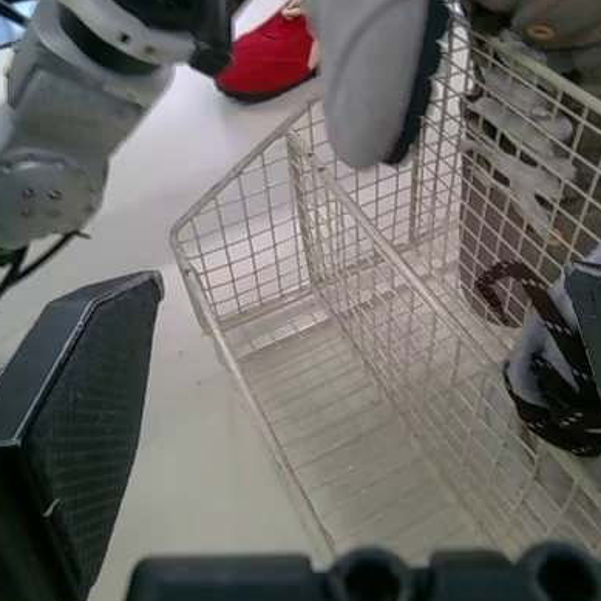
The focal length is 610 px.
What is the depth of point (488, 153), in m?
0.267
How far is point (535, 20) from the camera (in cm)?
19.3
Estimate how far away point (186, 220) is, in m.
0.262
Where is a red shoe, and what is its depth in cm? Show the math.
Location: (274, 62)
Edges: (252, 31), (295, 86)
Size in pixels = sqrt((295 - 252)^2 + (86 - 31)^2) = 70 px
Real size: about 6.4 cm
Distance = focal length * real size / size in pixels = 610 * 6.4 / 70 = 55.8 cm
